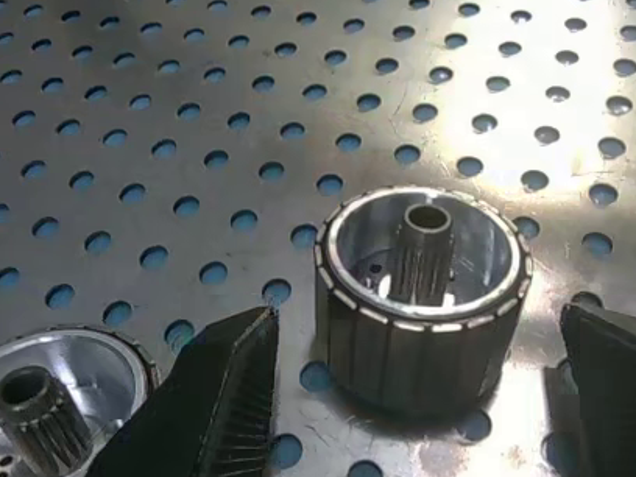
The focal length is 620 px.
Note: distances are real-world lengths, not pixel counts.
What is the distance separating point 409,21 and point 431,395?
11.9cm

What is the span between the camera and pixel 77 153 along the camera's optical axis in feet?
0.51

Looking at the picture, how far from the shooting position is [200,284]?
127mm

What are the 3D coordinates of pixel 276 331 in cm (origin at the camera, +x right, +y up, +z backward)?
(-0.7, -1.7, -11.2)

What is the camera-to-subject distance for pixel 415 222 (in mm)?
100

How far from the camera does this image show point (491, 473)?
96 mm

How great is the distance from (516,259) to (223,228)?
6.7 centimetres

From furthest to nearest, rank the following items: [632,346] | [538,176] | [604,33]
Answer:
[604,33] > [538,176] > [632,346]

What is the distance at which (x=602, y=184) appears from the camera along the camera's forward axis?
132mm

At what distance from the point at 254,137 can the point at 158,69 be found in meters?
0.04

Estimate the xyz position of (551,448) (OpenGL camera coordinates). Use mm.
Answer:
(39, -35, -97)

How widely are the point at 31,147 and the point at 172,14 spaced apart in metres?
0.06

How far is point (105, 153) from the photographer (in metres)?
0.15

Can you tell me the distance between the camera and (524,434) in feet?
0.33

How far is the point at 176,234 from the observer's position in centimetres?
13.6

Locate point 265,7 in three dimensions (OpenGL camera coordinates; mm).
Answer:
(-15, 70, -188)

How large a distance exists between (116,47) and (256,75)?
4.7 centimetres

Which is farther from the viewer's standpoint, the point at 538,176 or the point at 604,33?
the point at 604,33

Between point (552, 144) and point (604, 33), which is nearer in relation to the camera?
point (552, 144)

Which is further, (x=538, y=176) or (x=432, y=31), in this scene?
(x=432, y=31)

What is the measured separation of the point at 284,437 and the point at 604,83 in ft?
0.39

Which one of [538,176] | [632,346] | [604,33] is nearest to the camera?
[632,346]

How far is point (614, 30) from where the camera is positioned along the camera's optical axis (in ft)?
0.54
